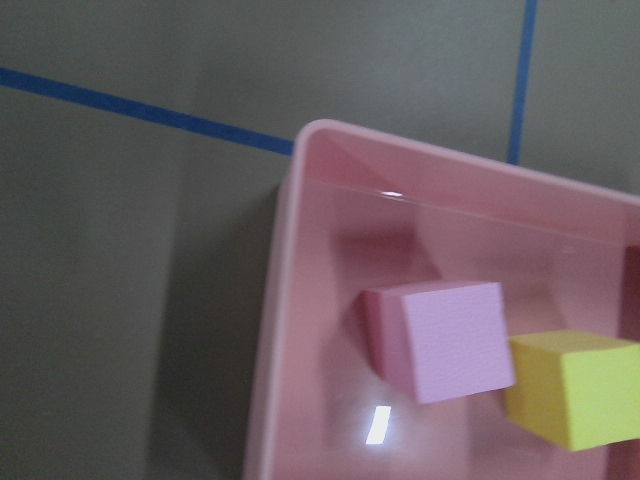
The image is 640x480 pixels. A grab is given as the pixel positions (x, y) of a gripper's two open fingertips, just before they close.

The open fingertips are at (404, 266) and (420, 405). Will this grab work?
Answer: Yes

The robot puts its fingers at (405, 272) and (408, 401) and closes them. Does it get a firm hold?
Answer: Yes

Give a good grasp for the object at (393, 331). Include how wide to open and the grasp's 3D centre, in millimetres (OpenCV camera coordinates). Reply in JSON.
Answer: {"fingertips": [[425, 261], [445, 402]], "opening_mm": 90, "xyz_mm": [72, 56, 291]}

